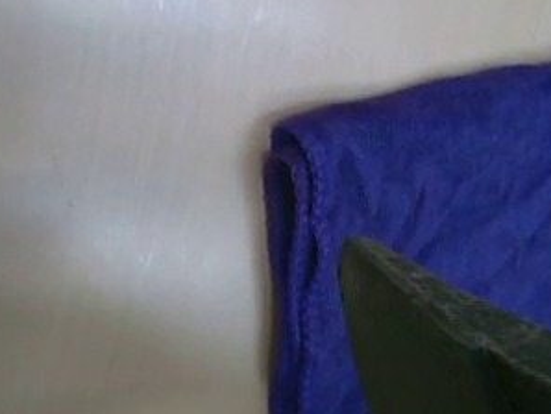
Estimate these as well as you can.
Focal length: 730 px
What's the camera's distance to the surface at [365, 250], in cm? Digits only.
Answer: 14.1
Camera distance of the surface at [378, 377], in cm? Digits only.
Answer: 13.2
Range to the surface at [498, 257], in cm? Digits only.
Answer: 32.0
i need the depth for the surface at [97, 87]
(Unit: cm) Digits only.
Answer: 20.3
Depth reading at the surface at [176, 298], in cm? Digits only.
Answer: 23.8
